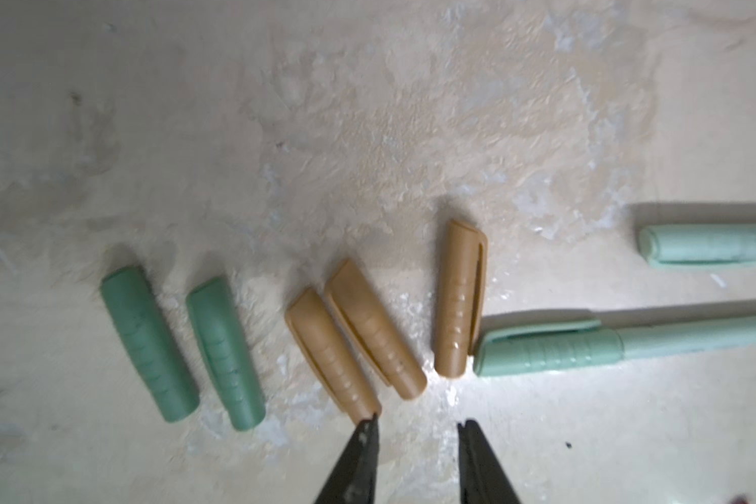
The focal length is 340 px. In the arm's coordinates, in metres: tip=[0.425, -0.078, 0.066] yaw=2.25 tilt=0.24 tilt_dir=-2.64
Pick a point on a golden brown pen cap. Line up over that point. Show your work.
Golden brown pen cap: at (466, 242)
Going straight down, the gripper lands at: (410, 364)
Gap right in the picture ≈ 0.019 m
Gap up in the picture ≈ 0.045 m
Picture right, in the arm's axes = (cos(yaw), sin(yaw)) = (cos(2.25), sin(2.25)) = (-0.628, 0.778)
Picture up, in the arm's axes = (-sin(yaw), cos(yaw)) = (-0.778, -0.628)
Move = gap right * picture right + gap up * picture up = 0.019 * (-0.628, 0.778) + 0.045 * (-0.778, -0.628) = (-0.047, -0.013) m
Goal = tip + move = (0.425, -0.078) + (-0.047, -0.013) = (0.378, -0.091) m
Length of the move = sqrt((-0.047)^2 + (-0.013)^2) = 0.049 m
Lined up to begin with (within 0.02 m)? 0.049 >= 0.02, so no
